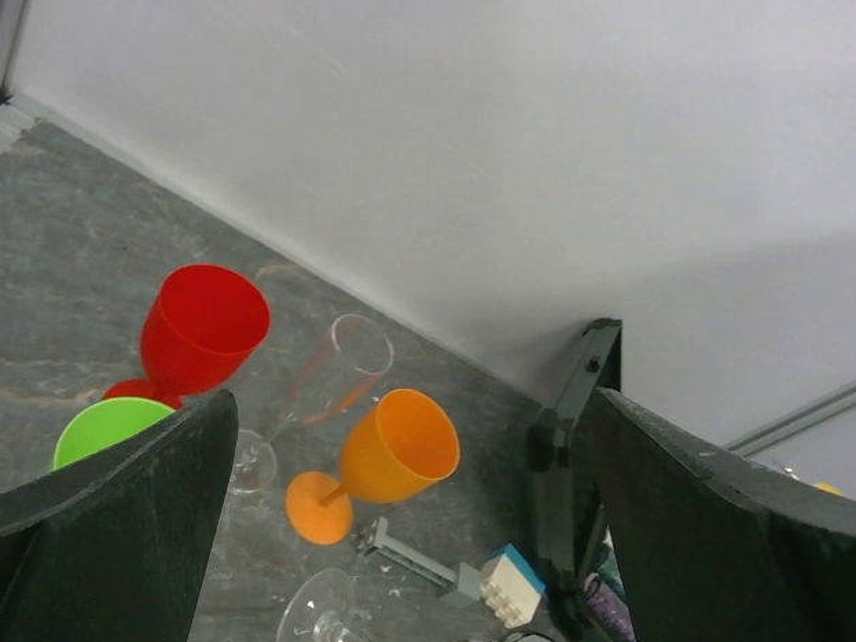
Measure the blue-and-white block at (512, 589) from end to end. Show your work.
Real size ≈ 7.3 cm
Edges: (488, 561), (534, 615)
Apparent size = √((534 - 488)² + (615 - 561)²) = 71 px
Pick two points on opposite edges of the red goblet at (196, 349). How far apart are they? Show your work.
Real size ≈ 6.9 cm
Edges: (145, 322), (235, 369)
Apparent size = √((235 - 145)² + (369 - 322)²) = 102 px
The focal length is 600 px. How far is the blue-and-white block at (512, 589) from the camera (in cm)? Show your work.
Distance = focal length × real size / apparent size = 600 × 7.3 / 71 = 61.7 cm
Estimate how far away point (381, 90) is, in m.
0.648
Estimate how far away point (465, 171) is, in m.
0.710
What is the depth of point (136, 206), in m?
0.658
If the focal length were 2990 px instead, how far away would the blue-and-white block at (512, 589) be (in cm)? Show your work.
Distance = focal length × real size / apparent size = 2990 × 7.3 / 71 = 307.4 cm
